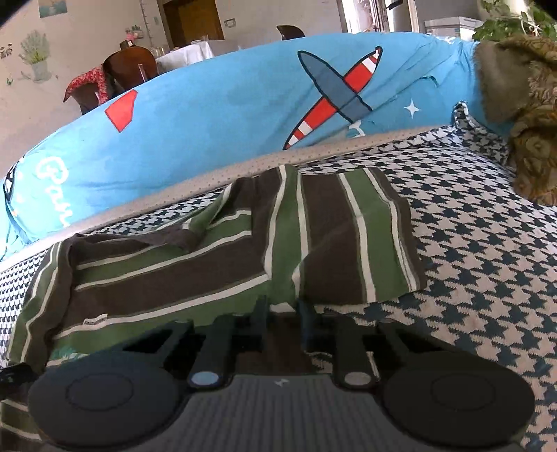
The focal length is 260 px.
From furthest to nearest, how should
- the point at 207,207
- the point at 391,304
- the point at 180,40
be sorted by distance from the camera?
the point at 180,40
the point at 207,207
the point at 391,304

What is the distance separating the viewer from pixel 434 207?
0.206 m

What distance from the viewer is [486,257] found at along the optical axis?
154 millimetres

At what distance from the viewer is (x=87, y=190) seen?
1.069 ft

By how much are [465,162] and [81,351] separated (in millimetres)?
464

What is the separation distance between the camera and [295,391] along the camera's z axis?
52 mm

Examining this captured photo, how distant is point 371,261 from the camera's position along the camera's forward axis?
0.173m

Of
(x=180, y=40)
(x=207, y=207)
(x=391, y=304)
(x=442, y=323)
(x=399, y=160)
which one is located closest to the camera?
(x=442, y=323)

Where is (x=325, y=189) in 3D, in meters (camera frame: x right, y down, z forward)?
(0.045, -0.052, 0.252)

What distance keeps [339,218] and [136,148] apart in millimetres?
296

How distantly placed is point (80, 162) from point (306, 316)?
1.366ft

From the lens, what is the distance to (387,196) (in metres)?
0.218

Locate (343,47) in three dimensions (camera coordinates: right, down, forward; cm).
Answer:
(8.7, -27.1, 28.0)

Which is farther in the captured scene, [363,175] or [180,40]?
[180,40]

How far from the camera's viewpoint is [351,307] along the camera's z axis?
15.9 cm

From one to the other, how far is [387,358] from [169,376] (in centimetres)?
6.1

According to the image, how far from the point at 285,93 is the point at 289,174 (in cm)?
14.0

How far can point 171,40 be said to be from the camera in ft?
8.046

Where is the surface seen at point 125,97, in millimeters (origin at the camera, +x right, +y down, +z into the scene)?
(-228, -212, 289)

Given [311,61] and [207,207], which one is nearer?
[207,207]

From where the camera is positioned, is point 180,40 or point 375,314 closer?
point 375,314

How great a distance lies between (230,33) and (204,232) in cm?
403.2

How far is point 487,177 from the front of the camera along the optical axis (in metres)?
0.222
